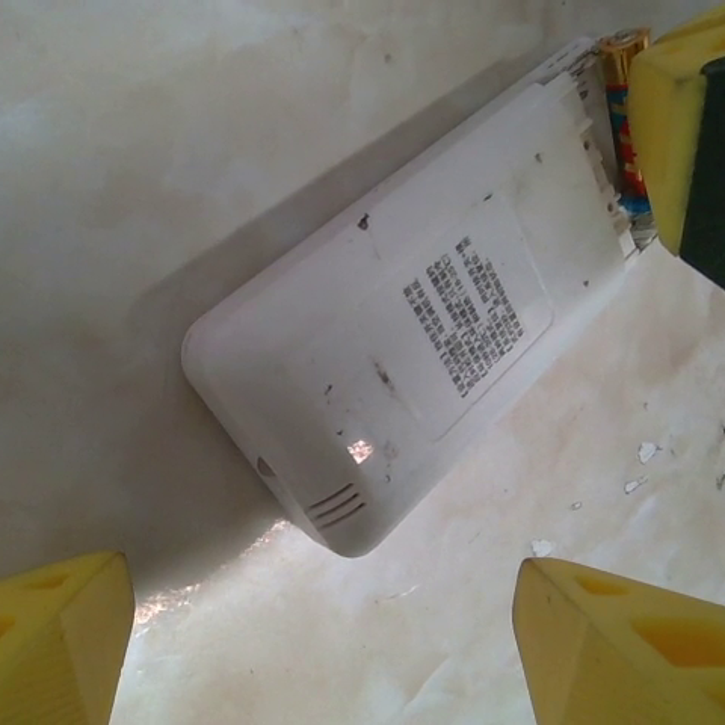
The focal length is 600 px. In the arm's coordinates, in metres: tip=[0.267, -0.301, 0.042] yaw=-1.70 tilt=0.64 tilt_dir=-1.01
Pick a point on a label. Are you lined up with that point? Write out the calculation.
Label: at (458, 310)
Going straight down, the gripper lands at: (255, 532)
Error right in the picture ≈ 0.034 m
Error up in the picture ≈ 0.044 m
Picture right, in the arm's axes = (cos(yaw), sin(yaw)) = (cos(-1.70), sin(-1.70)) = (-0.129, -0.992)
Picture up, in the arm's axes = (-sin(yaw), cos(yaw)) = (0.992, -0.129)
Move = error right × picture right + error up × picture up = 0.034 × (-0.129, -0.992) + 0.044 × (0.992, -0.129) = (0.039, -0.039) m
Goal = tip + move = (0.267, -0.301) + (0.039, -0.039) = (0.306, -0.340) m
Distance to move = √(0.039² + (-0.039)²) = 0.055 m
Lined up (within 0.02 m)? 0.055 ≥ 0.02, so no
